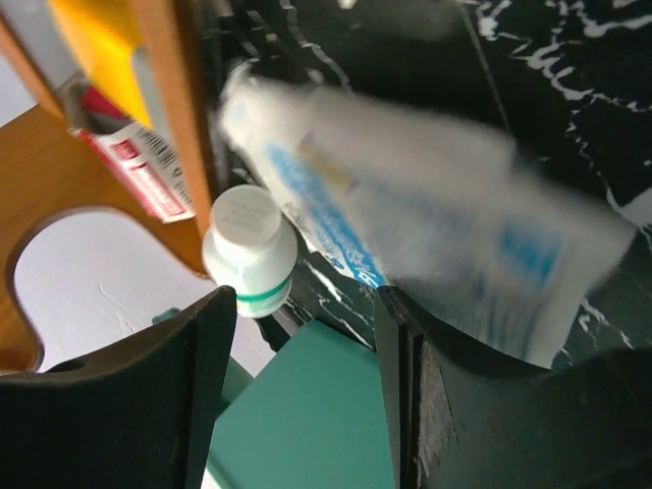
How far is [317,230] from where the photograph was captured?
145 millimetres

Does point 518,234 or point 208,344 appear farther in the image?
point 208,344

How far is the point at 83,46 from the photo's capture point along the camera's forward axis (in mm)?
142

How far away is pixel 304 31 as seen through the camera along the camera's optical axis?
0.334 ft

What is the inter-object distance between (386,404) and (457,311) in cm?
3.7

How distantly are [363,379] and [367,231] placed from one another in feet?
0.53

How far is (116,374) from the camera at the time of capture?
6.6 centimetres

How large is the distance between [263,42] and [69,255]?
56.3 centimetres

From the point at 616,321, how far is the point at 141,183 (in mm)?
204

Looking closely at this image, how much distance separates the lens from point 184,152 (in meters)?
0.14

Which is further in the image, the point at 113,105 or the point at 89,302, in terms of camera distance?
the point at 89,302

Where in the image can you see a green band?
(267,295)

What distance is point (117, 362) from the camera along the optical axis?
0.247 feet

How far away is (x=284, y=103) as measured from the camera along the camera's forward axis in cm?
10.3

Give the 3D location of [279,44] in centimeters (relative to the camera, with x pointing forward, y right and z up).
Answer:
(11.2, -1.3, 5.7)

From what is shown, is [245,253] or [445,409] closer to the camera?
[445,409]

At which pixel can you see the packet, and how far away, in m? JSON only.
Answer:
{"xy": [428, 204], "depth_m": 0.093}

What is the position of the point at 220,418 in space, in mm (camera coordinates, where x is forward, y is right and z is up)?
(277, -74, -118)

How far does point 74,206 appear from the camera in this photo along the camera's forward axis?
27.7 cm
